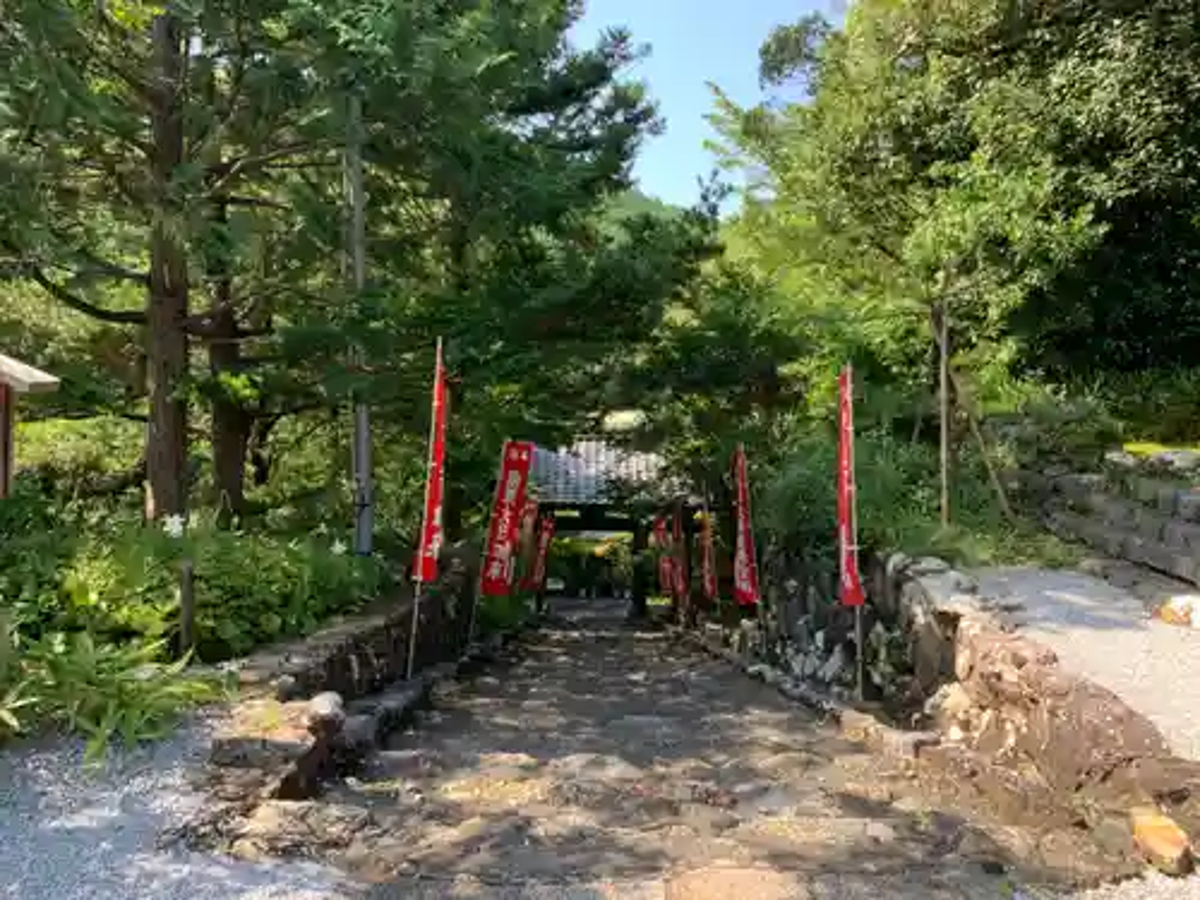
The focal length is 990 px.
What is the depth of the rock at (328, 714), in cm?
503.1
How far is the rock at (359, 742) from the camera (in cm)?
565.0
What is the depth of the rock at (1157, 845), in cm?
352.0
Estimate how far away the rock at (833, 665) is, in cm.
936.7
